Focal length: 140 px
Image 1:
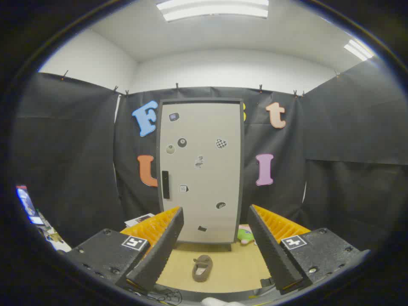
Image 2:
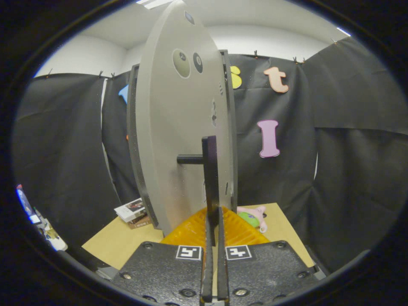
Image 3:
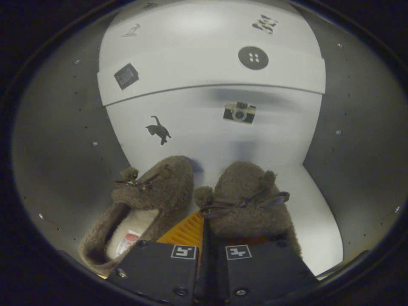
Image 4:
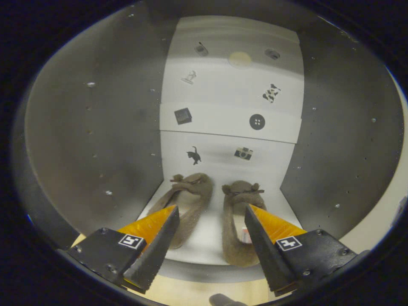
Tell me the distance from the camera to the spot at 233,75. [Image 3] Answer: Measured from the camera, the spot at 233,75 is 145 millimetres away.
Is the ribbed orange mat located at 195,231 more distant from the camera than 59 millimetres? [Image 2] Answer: Yes.
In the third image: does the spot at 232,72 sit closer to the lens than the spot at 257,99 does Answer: Yes.
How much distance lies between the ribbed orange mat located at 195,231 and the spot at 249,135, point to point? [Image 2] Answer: The actual distance between the ribbed orange mat located at 195,231 and the spot at 249,135 is close to 949 millimetres.
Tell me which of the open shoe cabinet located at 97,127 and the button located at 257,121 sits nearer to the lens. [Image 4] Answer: Of the two, the open shoe cabinet located at 97,127 and the button located at 257,121, the one nearest the camera is the open shoe cabinet.
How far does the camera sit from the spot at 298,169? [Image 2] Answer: The spot at 298,169 is at a depth of 928 millimetres.
